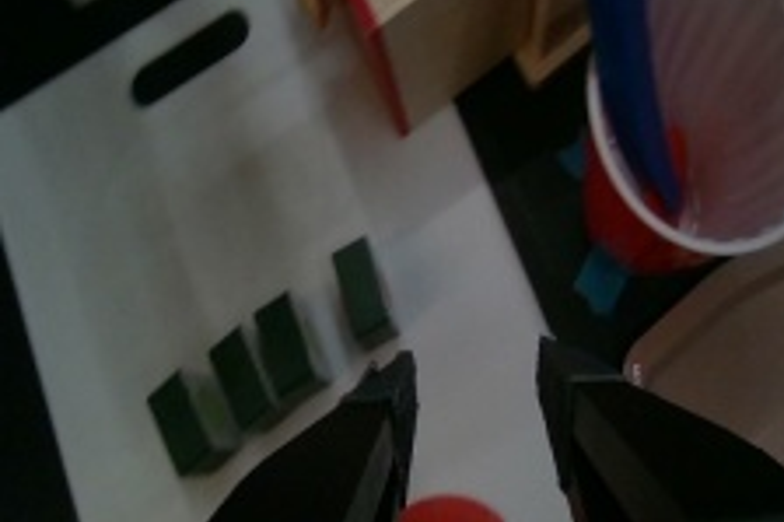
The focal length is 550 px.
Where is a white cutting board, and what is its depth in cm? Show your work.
Location: (134, 239)
Edges: (55, 417), (527, 287)
Size in the image = sqrt((527 - 55)^2 + (417 - 287)^2) = 490 px
Real size ≈ 26.7 cm
Depth = focal length * real size / size in the image = 550 * 26.7 / 490 = 30.0 cm
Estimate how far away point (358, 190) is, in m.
0.31
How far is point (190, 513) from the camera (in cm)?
29.7
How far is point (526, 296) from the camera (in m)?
0.30
